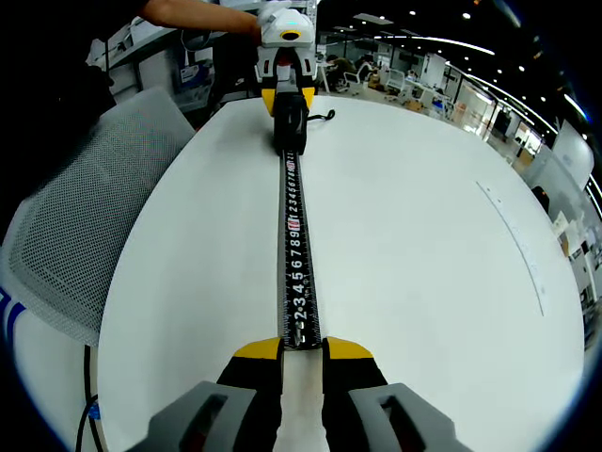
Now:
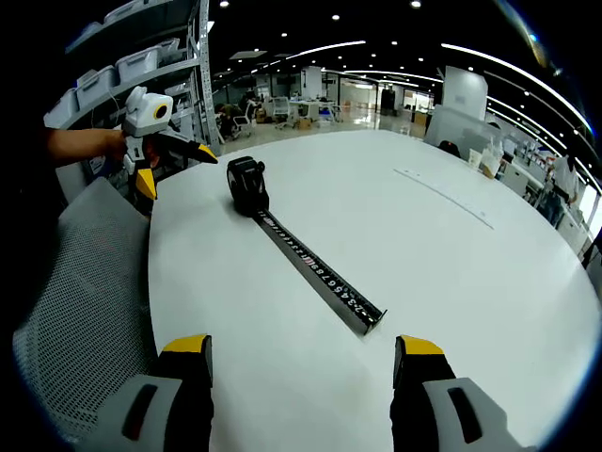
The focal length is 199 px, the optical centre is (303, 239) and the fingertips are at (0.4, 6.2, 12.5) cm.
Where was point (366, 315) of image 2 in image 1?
[299, 329]
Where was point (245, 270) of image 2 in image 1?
[232, 206]
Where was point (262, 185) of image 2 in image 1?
[303, 126]
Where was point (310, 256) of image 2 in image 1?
[300, 220]
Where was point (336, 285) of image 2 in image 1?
[299, 270]
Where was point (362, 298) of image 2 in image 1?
[314, 304]
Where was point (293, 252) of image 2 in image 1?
[284, 207]
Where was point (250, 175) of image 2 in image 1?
[289, 110]
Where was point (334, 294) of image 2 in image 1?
[286, 279]
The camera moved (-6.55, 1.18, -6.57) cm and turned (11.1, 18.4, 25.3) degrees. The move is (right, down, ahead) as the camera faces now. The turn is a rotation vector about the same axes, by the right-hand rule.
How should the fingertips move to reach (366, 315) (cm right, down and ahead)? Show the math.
In image 1: (299, 329)
Lens distortion: small
Corrected for the turn = (299, 329) rotated by (-11.1, -18.4, -25.3) degrees = (286, 390)
Shift in x = 286 − 366 = -80 px
Pixels from centre = 286 − 303 = -17 px
Depth = (focal length × move right − pixels from centre × move ahead) / shift = (199 × (-6.55) − (-17) × (-6.57)) / (-80) = (-1303.45 − 111.69) / (-80) = -1415.14 / (-80) = 17.7 cm
Right of the camera ≈ 6.0 cm
Down from the camera ≈ 7.3 cm
Offset = (right, down, depth) − fingertips = (6.0, 7.3, 17.7) − (0.4, 6.2, 12.5) = (5.6, 1.1, 5.2) cm
Between the fingers? no
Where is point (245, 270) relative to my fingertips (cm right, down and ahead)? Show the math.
In image 1: (232, 206)
Lens distortion: small
Corrected for the turn = (232, 206) rotated by (-11.1, -18.4, -25.3) degrees = (149, 297)
Shift in x = 149 − 245 = -96 px
Pixels from centre = 149 − 303 = -154 px
Depth = (focal length × move right − pixels from centre × move ahead) / shift = (199 × (-6.55) − (-154) × (-6.57)) / (-96) = (-1303.45 − 1011.78) / (-96) = -2315.23 / (-96) = 24.1 cm
Right of the camera ≈ -7.2 cm
Down from the camera ≈ 3.9 cm
Offset = (right, down, depth) − fingertips = (-7.2, 3.9, 24.1) − (0.4, 6.2, 12.5) = (-7.6, -2.3, 11.6) cm
Between the fingers? no
